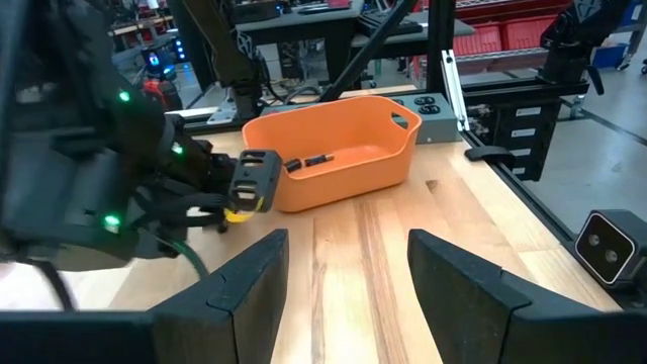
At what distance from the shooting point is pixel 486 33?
88.37 inches

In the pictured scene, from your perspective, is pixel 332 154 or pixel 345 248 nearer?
pixel 345 248

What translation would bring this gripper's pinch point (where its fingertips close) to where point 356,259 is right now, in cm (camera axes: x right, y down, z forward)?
(2.0, 5.4, 21.7)

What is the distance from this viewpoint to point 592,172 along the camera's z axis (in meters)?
1.765

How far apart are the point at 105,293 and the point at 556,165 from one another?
2.193 metres

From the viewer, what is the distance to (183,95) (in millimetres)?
4233

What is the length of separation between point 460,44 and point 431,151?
7.169ft

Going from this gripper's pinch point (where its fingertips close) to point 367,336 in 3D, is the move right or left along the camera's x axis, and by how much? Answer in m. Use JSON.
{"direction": "right", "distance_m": 0.022}

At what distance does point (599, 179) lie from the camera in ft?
5.594

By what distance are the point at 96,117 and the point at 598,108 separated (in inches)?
123.45

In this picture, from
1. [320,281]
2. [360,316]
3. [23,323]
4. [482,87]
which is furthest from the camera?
[482,87]

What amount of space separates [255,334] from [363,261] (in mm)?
262

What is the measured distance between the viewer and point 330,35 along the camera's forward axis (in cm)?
101.3

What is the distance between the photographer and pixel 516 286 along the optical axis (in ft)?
0.214

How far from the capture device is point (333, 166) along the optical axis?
483 mm

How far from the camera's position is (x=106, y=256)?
18.6 cm

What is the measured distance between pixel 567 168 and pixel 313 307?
206.7cm

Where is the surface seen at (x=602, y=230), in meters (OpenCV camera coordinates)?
(0.221, 0.036, 0.260)

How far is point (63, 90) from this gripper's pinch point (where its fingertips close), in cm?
17.9

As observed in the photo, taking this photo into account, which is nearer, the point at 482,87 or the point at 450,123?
the point at 450,123

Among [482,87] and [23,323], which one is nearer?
[23,323]

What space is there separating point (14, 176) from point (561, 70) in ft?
2.567

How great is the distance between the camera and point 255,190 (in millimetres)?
286

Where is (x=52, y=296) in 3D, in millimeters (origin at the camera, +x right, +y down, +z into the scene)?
(-277, 112, 327)

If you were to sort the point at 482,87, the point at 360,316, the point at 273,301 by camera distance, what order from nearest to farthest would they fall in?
1. the point at 273,301
2. the point at 360,316
3. the point at 482,87

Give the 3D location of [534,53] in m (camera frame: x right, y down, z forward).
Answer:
(1.427, -0.909, 2.224)

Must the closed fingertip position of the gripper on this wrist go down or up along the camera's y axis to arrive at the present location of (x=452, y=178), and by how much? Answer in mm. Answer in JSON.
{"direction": "up", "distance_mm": 28}
